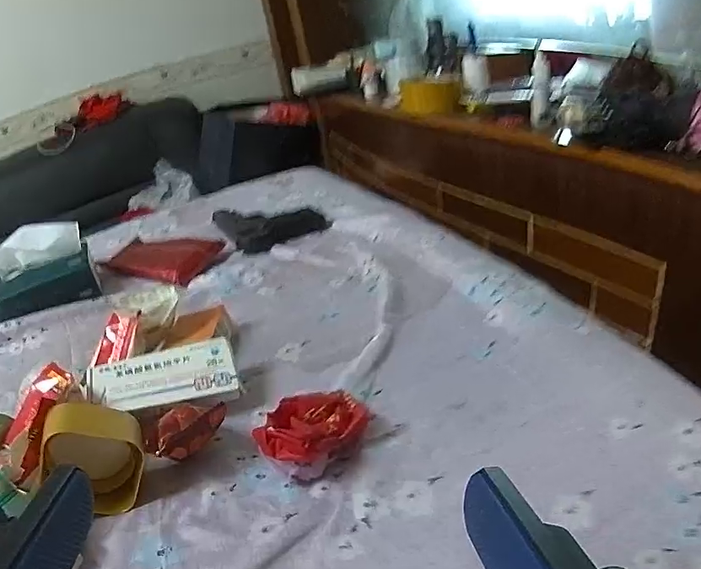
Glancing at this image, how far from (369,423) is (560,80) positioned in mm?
553

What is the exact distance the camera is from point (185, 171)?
1498 mm

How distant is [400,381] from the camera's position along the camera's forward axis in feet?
1.229

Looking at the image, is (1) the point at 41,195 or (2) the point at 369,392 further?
(1) the point at 41,195

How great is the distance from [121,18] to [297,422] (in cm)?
177.6

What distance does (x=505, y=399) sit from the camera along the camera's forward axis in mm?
341

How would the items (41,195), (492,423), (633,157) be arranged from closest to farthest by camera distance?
(492,423), (633,157), (41,195)

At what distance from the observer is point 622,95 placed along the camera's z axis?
0.508m

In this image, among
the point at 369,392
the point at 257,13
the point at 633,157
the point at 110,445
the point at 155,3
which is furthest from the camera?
the point at 257,13

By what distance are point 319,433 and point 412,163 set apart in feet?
2.320

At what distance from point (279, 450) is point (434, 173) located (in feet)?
2.188

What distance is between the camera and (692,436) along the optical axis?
0.273m

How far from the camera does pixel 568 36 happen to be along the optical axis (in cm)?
69.6

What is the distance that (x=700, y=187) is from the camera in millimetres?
441

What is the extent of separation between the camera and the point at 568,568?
7.6cm

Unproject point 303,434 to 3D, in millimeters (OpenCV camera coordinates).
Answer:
(-25, 82, 276)

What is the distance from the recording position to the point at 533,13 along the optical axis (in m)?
0.741

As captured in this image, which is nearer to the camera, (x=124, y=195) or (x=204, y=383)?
(x=204, y=383)

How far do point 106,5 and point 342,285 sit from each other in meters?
1.610

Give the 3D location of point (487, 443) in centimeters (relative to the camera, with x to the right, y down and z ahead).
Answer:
(8.8, 9.8, 30.8)

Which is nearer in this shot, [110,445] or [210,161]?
[110,445]

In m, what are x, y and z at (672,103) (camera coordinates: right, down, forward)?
(0.366, -0.207, 0.474)

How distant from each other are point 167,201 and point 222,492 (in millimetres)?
1250
